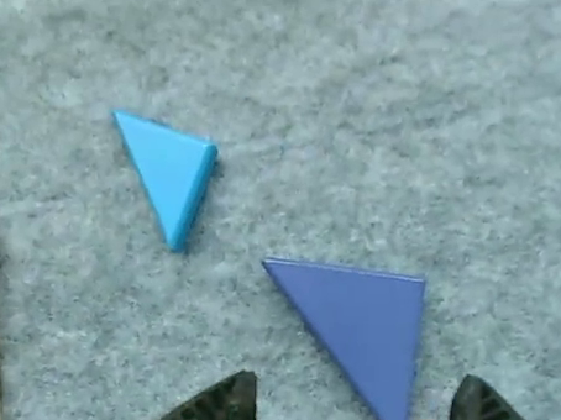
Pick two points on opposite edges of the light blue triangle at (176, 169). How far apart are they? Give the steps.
True span ~ 2.4 cm
Opposite edges: (143, 183), (217, 152)
Span in pixels = sqrt((217 - 143)**2 + (183 - 152)**2) = 80 px
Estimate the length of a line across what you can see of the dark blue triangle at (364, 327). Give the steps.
True span ~ 3.3 cm
Opposite edges: (331, 353), (424, 282)
Span in pixels = sqrt((424 - 331)**2 + (353 - 282)**2) = 117 px
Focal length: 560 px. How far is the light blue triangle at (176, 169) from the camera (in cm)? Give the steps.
Distance = focal length * true span / span in pixels = 560 * 2.4 / 80 = 16.8 cm
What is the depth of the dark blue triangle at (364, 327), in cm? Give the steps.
Distance = focal length * true span / span in pixels = 560 * 3.3 / 117 = 15.8 cm
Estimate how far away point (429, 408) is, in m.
0.162
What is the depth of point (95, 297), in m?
0.174
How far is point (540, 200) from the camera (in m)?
0.163
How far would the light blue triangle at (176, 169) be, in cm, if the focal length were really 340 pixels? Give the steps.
Distance = focal length * true span / span in pixels = 340 * 2.4 / 80 = 10.2 cm
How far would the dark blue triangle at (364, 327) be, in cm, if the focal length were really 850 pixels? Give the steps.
Distance = focal length * true span / span in pixels = 850 * 3.3 / 117 = 24.0 cm
